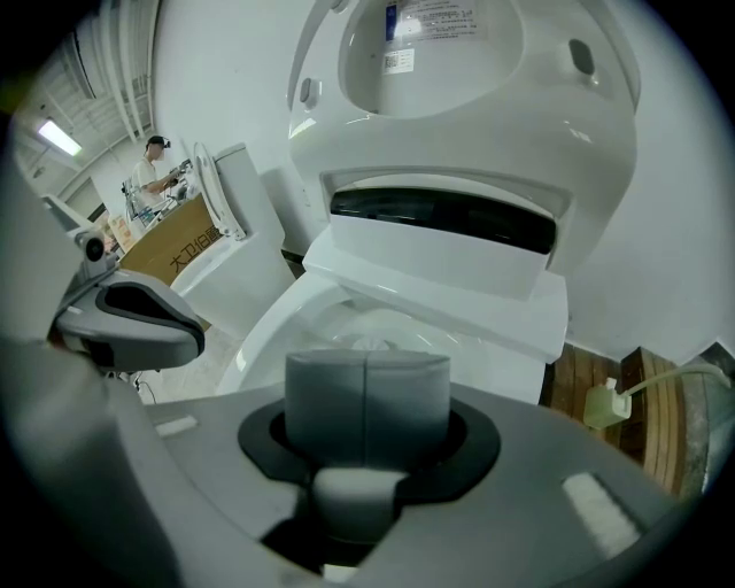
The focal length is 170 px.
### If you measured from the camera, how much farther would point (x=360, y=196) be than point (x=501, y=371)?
approx. 0.071 meters

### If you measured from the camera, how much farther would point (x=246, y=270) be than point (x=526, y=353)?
approx. 0.462 meters

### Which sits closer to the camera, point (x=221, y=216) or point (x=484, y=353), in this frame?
point (x=484, y=353)

